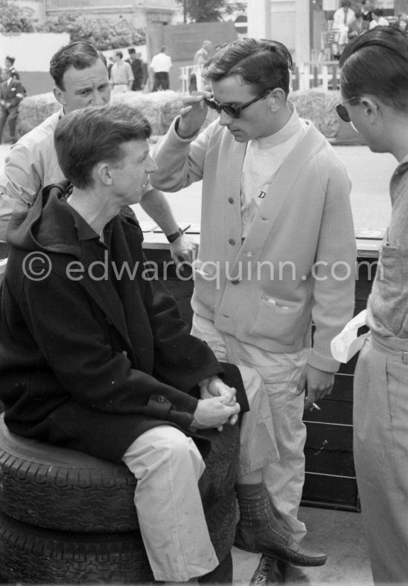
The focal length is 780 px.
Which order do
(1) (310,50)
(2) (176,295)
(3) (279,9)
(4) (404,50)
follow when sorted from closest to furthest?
1. (4) (404,50)
2. (2) (176,295)
3. (1) (310,50)
4. (3) (279,9)

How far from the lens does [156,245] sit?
3400 millimetres

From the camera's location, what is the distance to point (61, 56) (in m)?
3.28

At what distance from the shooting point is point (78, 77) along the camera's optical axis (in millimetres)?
3223

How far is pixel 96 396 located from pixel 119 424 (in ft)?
0.35

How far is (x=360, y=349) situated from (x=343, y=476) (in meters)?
1.20

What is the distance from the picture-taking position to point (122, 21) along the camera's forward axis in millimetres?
43438

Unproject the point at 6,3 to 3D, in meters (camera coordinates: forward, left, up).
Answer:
(29.80, 7.58, 11.13)

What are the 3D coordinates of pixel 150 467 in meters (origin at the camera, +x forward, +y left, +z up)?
(2.24, 0.16, -0.50)

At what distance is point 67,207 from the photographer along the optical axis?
2412 millimetres

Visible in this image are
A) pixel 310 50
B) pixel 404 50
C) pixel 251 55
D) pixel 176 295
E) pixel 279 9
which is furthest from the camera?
pixel 279 9

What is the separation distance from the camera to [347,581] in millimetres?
3047

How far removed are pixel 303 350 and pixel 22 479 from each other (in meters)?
1.20

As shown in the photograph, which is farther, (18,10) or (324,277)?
(18,10)

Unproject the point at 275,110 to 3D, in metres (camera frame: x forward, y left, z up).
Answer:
(2.72, -0.25, 0.64)

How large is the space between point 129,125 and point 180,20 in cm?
4765

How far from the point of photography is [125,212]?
9.18ft

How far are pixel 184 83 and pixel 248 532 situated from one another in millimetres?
24601

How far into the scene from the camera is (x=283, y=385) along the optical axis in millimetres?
2934

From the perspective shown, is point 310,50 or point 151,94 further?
point 310,50

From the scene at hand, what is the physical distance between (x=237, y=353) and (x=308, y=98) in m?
15.7

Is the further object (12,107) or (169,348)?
(12,107)

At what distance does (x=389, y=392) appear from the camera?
7.39 feet
